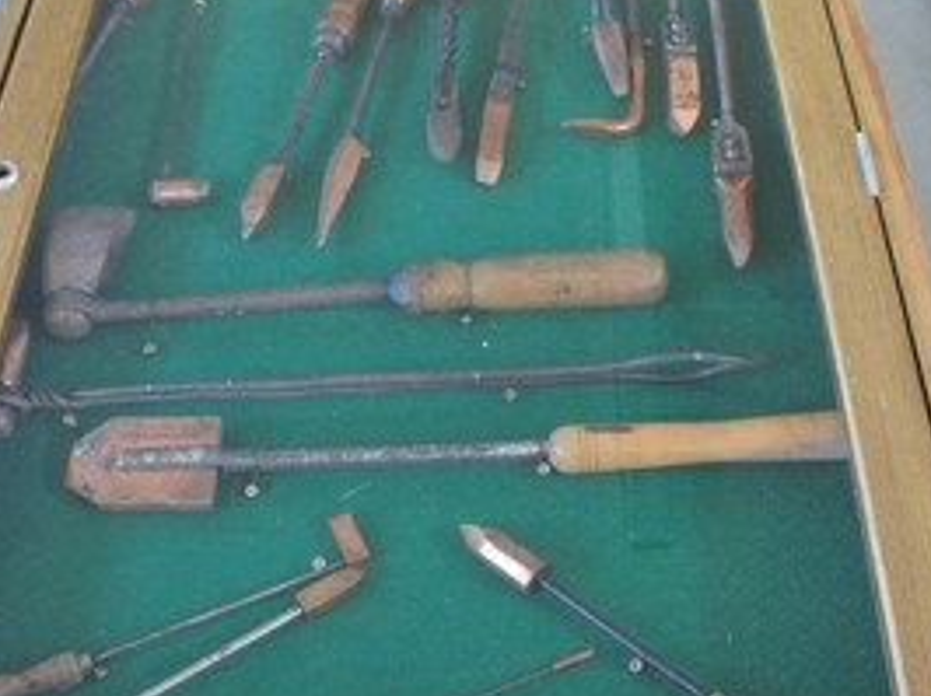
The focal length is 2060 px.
<question>In terms of depth, which comes first from the camera: the point at (358, 536) or the chisel-like tool at (722, 64)?</question>
<answer>The point at (358, 536).</answer>
<question>What's the depth of the wooden display case at (414, 417) in this frame?</question>
<answer>122 cm.</answer>
<question>The metal shaft of tool at (397, 379) — depth?</question>
<answer>123 cm.</answer>
<question>From where this photo was taken, how far away is the point at (880, 295)?</question>
<answer>119 cm.</answer>
<question>Estimate the camera's range to the point at (799, 159).</question>
<answer>127 cm.</answer>
